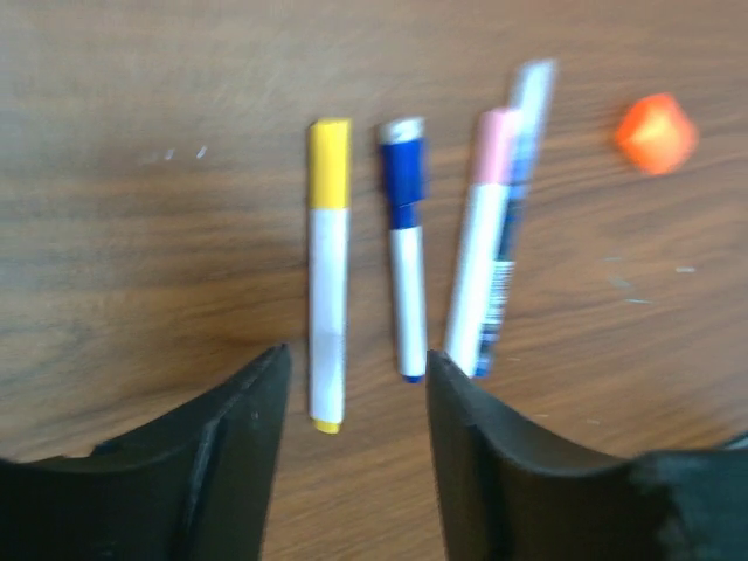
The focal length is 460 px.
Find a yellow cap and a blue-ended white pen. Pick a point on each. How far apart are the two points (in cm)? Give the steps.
Yellow cap: pixel (329, 158), depth ≈ 15.8 cm
Blue-ended white pen: pixel (401, 137), depth ≈ 16.4 cm
Gap in the image plane ≈ 2.7 cm
Depth gap = 16.4 - 15.8 = 0.6 cm
Straight-line distance = √(gap in the image plane² + depth gap²) = √(2.7² + 0.6²) = 2.8 cm
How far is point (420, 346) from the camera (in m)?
0.198
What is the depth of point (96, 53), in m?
0.130
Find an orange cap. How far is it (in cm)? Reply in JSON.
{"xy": [656, 133], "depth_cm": 21.7}
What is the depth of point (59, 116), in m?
0.130
